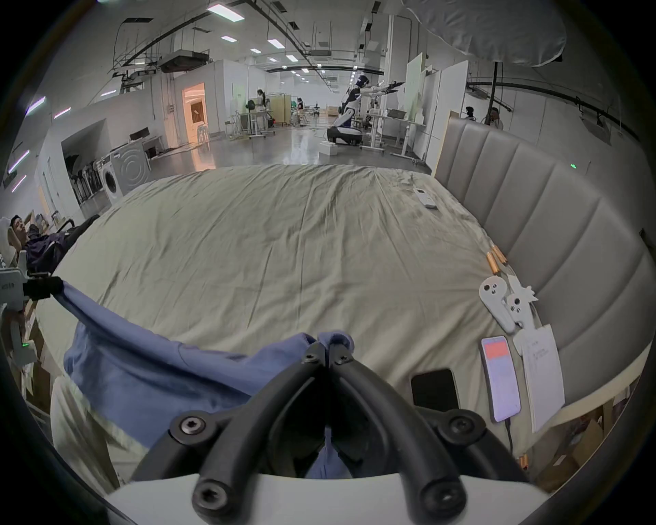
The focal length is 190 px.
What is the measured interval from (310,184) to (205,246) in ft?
1.41

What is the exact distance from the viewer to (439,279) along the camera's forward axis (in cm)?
37.3

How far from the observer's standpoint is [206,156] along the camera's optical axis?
3.36 meters

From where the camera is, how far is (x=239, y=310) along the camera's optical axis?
0.31m

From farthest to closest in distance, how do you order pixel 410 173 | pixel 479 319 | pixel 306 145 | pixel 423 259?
1. pixel 306 145
2. pixel 410 173
3. pixel 423 259
4. pixel 479 319

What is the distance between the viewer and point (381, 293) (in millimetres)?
344

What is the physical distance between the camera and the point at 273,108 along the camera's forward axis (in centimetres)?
526.1

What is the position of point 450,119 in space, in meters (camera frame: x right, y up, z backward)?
(0.580, 0.683, -0.631)

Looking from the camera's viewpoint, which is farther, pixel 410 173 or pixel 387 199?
pixel 410 173

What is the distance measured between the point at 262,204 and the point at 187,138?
7.57m

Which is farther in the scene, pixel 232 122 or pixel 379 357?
pixel 232 122

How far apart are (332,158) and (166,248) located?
110.18 inches

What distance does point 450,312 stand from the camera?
314mm

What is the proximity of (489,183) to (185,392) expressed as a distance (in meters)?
0.91

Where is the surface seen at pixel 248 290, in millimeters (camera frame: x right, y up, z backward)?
(-147, -50, -337)

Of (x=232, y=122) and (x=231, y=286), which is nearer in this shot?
(x=231, y=286)

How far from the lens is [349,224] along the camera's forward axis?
1.623 feet

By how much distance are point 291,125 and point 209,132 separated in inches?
115.68

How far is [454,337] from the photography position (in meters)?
0.28

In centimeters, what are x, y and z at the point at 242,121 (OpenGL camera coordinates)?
(-279.0, 458.1, -481.3)

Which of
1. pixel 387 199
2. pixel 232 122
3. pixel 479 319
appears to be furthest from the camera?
pixel 232 122

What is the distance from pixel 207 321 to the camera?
28.3 centimetres

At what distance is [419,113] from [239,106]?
598.2 centimetres
